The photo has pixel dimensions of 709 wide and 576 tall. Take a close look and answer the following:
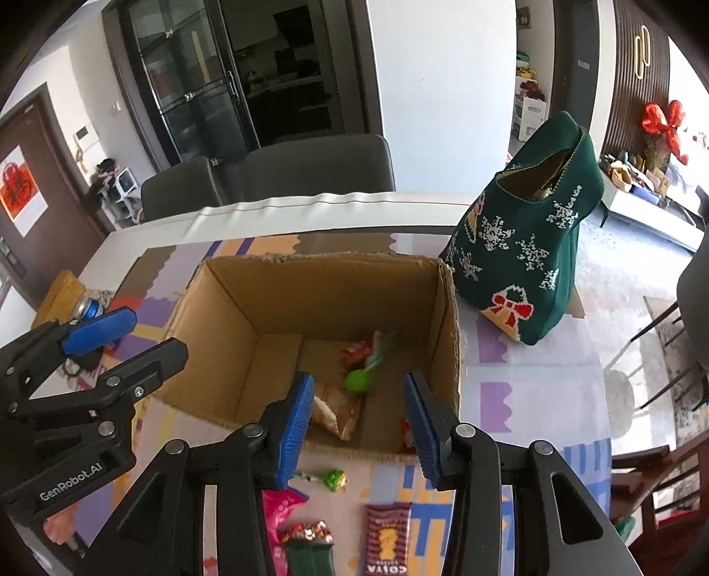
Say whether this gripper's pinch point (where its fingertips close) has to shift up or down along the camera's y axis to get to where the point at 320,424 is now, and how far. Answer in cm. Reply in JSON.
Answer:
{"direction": "down", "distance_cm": 9.2}

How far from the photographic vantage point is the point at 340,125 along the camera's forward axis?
1.301 m

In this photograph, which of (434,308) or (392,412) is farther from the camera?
(392,412)

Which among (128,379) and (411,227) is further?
(411,227)

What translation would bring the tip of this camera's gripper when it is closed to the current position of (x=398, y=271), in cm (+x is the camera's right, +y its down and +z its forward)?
(3.1, -6.4, 9.0)

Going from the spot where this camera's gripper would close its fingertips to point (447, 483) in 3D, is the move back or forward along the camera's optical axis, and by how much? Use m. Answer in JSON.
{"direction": "back", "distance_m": 0.066}

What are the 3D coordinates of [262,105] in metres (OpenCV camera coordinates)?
(-1.169, -2.428, 2.519)

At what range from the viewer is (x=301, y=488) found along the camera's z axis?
243 mm

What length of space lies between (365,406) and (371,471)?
0.074 m

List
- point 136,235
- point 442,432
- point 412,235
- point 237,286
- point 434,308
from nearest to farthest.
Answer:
point 442,432
point 434,308
point 237,286
point 412,235
point 136,235

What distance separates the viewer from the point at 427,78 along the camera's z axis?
2.702ft

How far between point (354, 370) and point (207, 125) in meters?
1.743

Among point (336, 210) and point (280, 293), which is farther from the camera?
point (336, 210)

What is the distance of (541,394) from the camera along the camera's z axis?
0.868 ft

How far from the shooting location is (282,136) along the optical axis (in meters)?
2.877

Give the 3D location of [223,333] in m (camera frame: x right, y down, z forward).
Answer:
(-0.153, 0.032, 0.283)

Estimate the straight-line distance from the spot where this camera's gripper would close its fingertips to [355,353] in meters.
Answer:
0.186

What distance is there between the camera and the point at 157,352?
102 mm

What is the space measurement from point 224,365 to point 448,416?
0.271m

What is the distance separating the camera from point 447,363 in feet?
0.606

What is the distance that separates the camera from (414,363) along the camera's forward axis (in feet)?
1.008

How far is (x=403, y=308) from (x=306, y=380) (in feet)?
0.542

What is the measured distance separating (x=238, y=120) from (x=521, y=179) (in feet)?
5.134

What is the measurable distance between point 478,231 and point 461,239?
43mm

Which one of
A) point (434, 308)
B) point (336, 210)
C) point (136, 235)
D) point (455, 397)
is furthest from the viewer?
point (136, 235)

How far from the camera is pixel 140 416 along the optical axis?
303 millimetres

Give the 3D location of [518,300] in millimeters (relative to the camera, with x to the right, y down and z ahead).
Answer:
(173, -5, 260)
